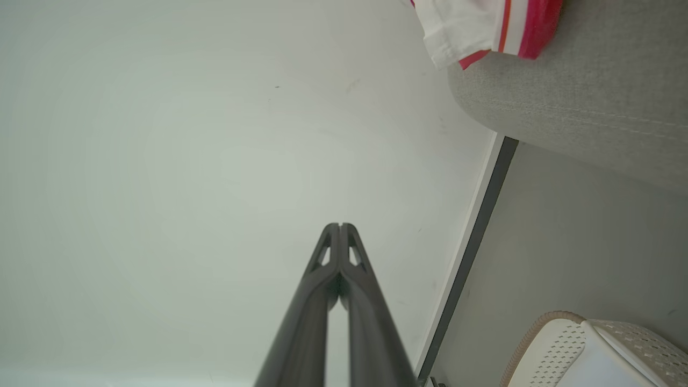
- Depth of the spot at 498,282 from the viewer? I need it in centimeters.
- approximately 70.7 centimeters
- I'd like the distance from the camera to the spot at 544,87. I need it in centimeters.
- approximately 19.9 centimeters
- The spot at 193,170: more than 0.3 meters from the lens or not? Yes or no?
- yes
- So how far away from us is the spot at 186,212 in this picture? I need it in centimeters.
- approximately 67.9 centimeters
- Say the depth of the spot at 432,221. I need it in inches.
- approximately 29.3 inches
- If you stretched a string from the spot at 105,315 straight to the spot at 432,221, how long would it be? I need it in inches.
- approximately 41.6 inches
